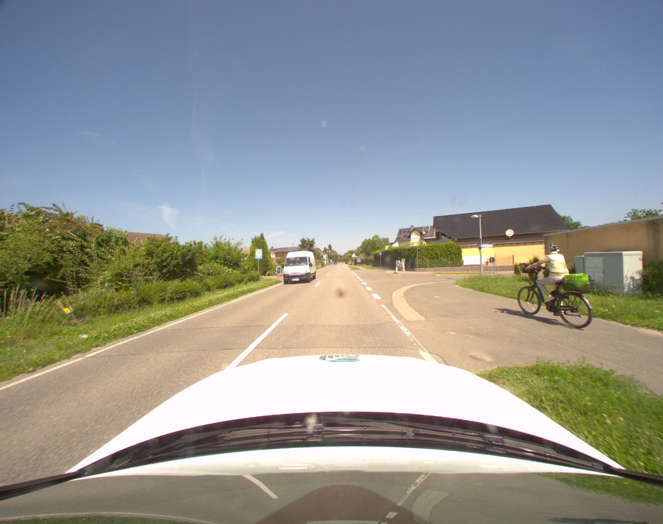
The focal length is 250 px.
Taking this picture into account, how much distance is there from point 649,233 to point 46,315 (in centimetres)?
1766

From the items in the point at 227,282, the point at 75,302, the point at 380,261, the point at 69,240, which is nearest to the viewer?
the point at 75,302

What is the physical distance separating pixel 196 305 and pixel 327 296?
4.99 meters

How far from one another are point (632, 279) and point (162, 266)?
1781cm

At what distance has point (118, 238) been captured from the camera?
35.5 ft

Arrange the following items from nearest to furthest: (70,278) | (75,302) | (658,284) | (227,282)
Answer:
(75,302)
(658,284)
(70,278)
(227,282)

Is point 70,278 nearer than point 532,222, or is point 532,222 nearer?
point 70,278

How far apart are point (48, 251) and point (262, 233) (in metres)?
25.8

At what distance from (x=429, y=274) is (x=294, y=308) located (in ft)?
67.5

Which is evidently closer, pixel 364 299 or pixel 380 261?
pixel 364 299

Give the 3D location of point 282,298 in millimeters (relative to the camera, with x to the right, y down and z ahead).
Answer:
(-2238, 1589, 10412)

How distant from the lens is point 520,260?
28145mm

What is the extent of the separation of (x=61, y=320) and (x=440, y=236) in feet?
137

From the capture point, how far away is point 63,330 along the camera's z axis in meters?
5.84

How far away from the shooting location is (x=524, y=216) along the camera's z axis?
34.1m

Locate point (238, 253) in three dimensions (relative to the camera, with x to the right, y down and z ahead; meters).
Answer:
(-7.51, -0.55, 19.03)

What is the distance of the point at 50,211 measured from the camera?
10.4 metres

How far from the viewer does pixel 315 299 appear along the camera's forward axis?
999 cm

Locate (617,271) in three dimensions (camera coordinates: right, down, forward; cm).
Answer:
(955, 38, 842)

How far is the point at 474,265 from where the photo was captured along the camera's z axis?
29840 millimetres

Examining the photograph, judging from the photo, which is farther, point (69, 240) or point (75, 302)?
point (69, 240)

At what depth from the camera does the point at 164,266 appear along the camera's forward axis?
1115cm

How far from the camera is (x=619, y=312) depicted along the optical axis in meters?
5.68
